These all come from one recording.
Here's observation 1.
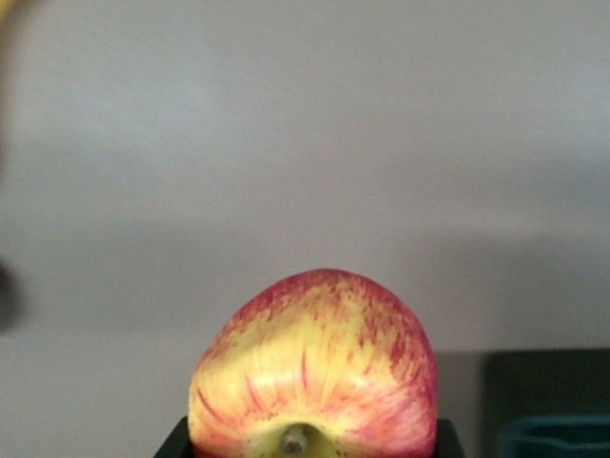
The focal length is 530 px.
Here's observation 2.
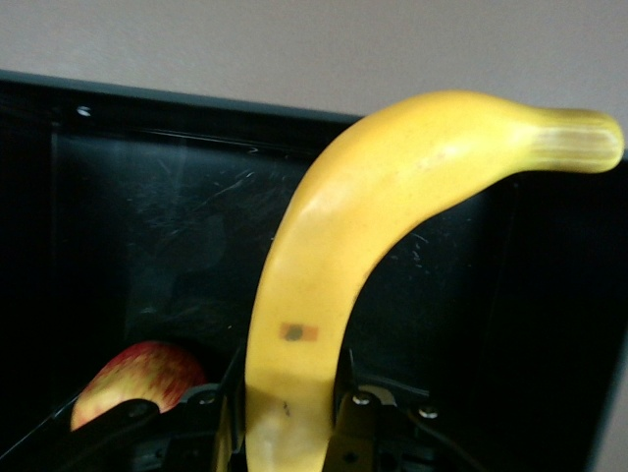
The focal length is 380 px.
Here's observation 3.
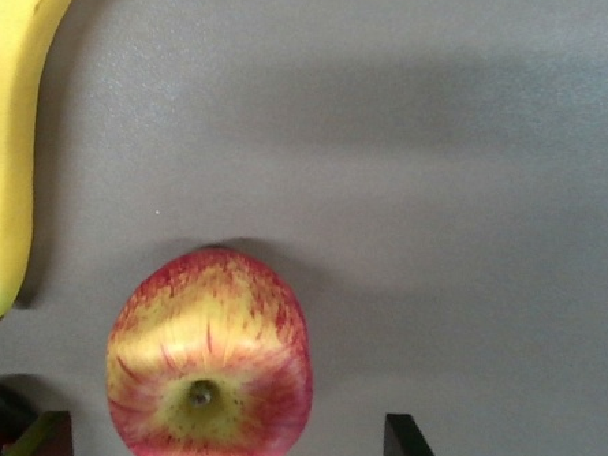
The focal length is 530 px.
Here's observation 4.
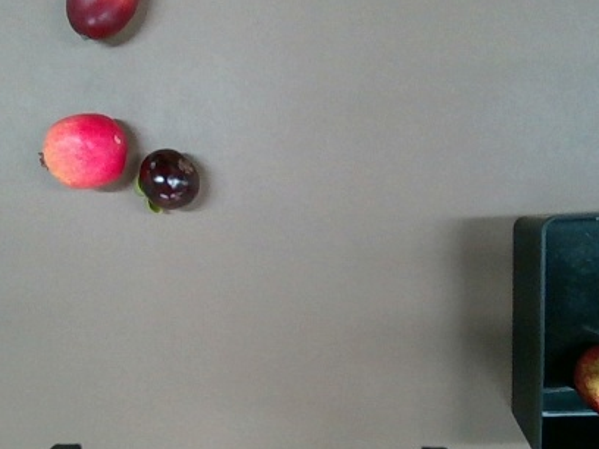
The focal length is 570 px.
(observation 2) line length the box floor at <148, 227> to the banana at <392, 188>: 20 cm
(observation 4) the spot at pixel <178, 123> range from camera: 60 cm
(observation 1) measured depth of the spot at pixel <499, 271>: 33 cm
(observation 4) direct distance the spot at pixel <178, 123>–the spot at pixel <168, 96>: 3 cm
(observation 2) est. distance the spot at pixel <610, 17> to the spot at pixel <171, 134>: 27 cm
